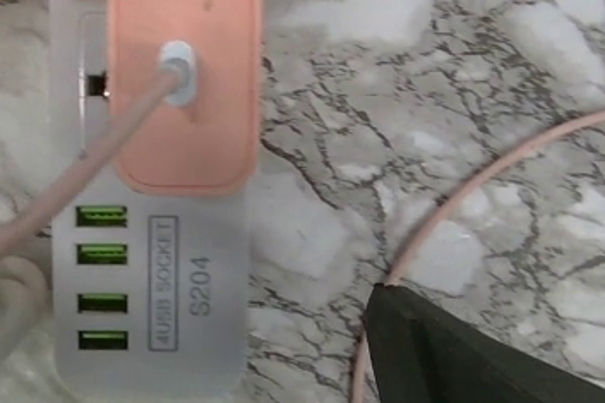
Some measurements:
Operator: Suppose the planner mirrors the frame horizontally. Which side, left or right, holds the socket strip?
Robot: right
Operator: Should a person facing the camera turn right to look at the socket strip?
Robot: yes
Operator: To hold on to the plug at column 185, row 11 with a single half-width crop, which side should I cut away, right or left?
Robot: right
